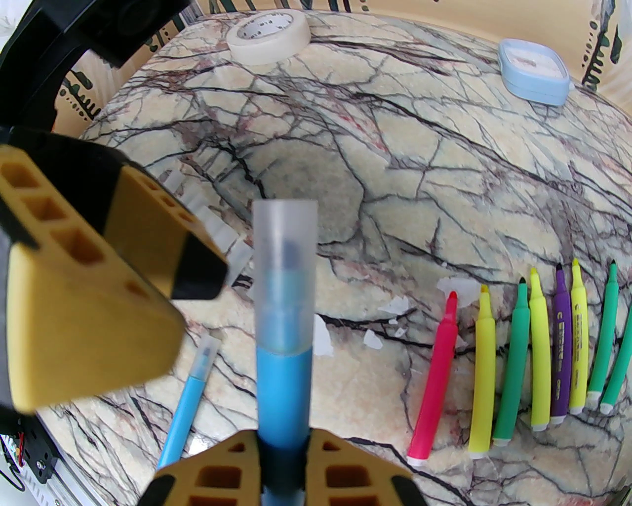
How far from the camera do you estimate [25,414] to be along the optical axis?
266mm

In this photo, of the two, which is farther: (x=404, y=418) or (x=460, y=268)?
(x=460, y=268)

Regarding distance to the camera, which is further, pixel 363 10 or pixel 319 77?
pixel 363 10

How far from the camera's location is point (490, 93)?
0.28 meters

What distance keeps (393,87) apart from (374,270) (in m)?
0.21

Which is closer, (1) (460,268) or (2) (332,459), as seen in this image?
(2) (332,459)

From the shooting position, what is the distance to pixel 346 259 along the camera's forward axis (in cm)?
25.0

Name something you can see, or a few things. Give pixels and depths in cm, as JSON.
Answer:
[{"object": "frosted cap", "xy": [285, 246], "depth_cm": 7.2}, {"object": "blue marker", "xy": [283, 385], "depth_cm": 7.6}]

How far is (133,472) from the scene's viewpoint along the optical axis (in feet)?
0.73

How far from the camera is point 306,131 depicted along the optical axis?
1.026 feet

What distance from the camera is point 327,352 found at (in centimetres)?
22.6

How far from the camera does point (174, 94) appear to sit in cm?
41.4

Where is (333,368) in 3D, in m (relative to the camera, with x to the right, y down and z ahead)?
(0.034, 0.078, 0.221)

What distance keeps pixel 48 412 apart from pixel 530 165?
1.855ft

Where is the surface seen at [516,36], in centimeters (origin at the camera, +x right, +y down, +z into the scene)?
(33.4, -31.6, 29.1)

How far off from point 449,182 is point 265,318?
240 millimetres

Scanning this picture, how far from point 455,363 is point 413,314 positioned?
0.05 m

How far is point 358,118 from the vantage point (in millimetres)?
303
